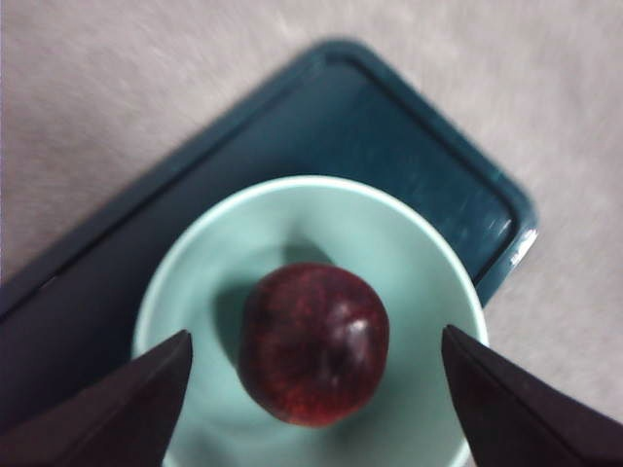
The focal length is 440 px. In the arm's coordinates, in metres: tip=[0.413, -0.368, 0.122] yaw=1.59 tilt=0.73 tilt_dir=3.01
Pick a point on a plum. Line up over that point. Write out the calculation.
Plum: at (313, 343)
Where the gripper would land: (310, 351)
Error right in the image ≈ 0.001 m
Error up in the image ≈ 0.002 m
Image right, in the arm's axes = (cos(yaw), sin(yaw)) = (cos(1.59), sin(1.59)) = (-0.019, 1.000)
Image up, in the arm's axes = (-sin(yaw), cos(yaw)) = (-1.000, -0.019)
Move = error right * image right + error up * image up = 0.001 * (-0.019, 1.000) + 0.002 * (-1.000, -0.019) = (-0.002, 0.001) m
Target = tip + move = (0.413, -0.368) + (-0.002, 0.001) = (0.411, -0.367) m
Distance to move = sqrt((-0.002)^2 + 0.001^2) = 0.002 m
Lined up to begin with (within 0.02 m)? 0.002 < 0.02, so yes
